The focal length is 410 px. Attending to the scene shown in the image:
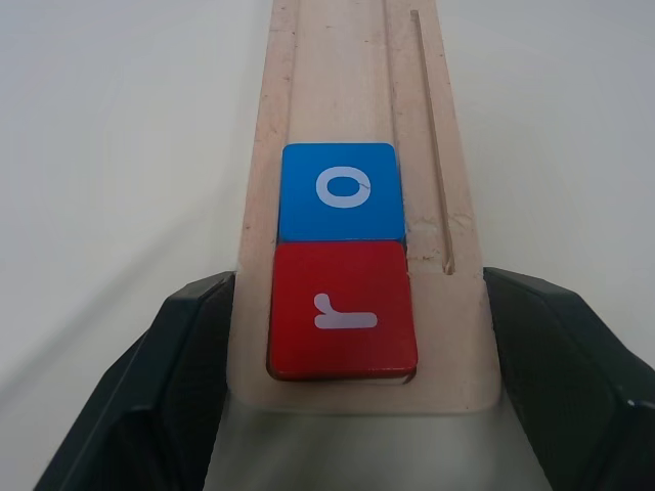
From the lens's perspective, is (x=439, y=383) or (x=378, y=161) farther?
(x=378, y=161)

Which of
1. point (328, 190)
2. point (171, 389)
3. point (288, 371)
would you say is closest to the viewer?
point (171, 389)

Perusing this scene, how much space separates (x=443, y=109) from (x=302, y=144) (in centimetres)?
4.9

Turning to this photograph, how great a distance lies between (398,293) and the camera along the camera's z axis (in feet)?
0.299

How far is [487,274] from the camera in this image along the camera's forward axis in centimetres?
9.7

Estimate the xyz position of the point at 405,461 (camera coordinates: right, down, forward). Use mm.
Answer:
(17, 46, 85)

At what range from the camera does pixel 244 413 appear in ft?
0.293

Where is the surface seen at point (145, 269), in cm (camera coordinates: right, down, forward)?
(-5.1, 0.6, 11.3)

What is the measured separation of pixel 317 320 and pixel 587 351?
50mm

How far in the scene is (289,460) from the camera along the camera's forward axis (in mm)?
86

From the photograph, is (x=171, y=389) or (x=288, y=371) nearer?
(x=171, y=389)

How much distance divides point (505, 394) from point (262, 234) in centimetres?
6.9

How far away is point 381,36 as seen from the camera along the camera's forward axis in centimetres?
14.1

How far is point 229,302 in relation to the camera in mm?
94

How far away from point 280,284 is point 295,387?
2.3 centimetres

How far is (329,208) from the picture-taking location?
0.101 m

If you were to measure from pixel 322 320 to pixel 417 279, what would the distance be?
0.089ft

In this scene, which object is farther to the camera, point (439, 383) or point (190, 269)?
point (190, 269)

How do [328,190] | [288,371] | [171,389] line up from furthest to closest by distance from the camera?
[328,190] → [288,371] → [171,389]

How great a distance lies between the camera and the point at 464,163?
0.120m

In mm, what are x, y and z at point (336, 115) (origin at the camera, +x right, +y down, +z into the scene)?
(3, -42, 128)

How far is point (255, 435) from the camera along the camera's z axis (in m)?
0.088
